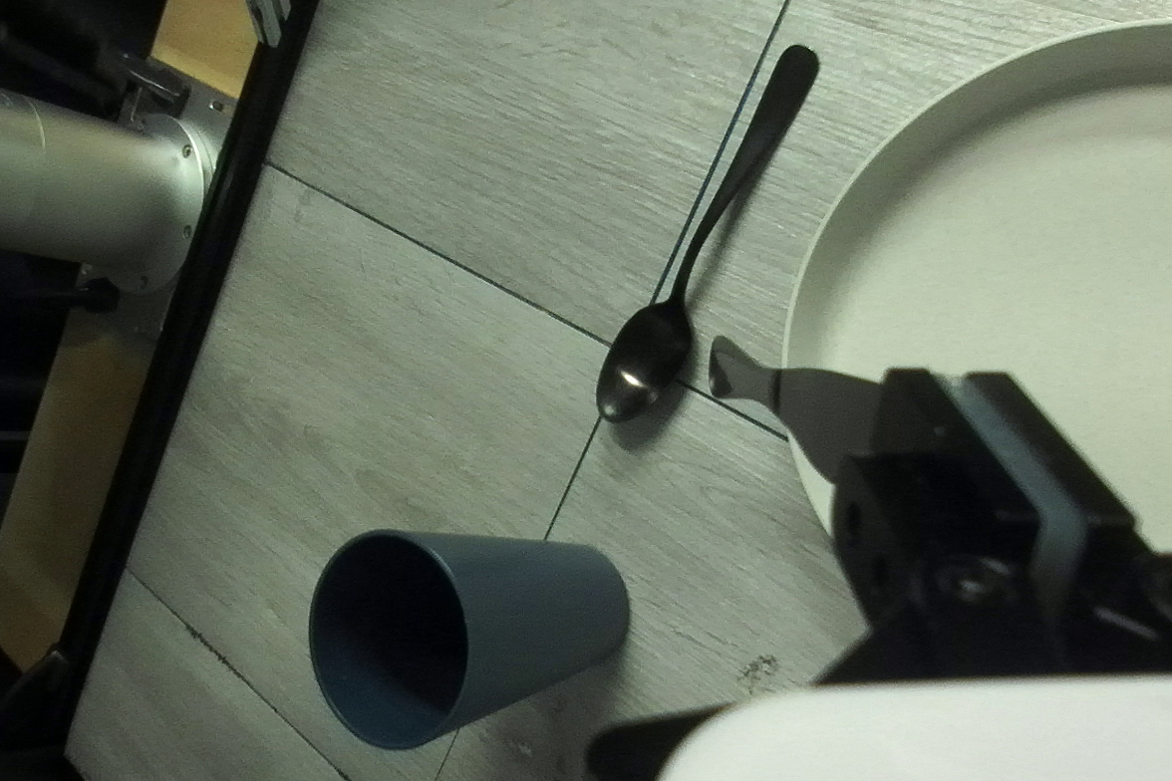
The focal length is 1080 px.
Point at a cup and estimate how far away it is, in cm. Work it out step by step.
Location: (494, 649)
Opposite edges: (425, 533), (503, 706)
Span in the image = sqrt((503 - 425)^2 + (706 - 533)^2) = 190 px
Actual span: about 8.1 cm
Depth = focal length * actual span / span in the image = 1080 * 8.1 / 190 = 46.0 cm
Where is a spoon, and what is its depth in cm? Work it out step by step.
Location: (647, 354)
Opposite edges: (611, 421), (813, 52)
Span in the image = sqrt((813 - 611)^2 + (421 - 52)^2) = 421 px
Actual span: about 19.6 cm
Depth = focal length * actual span / span in the image = 1080 * 19.6 / 421 = 50.3 cm
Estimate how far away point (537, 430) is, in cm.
58.2
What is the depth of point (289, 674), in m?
0.688
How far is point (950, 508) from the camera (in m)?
0.129
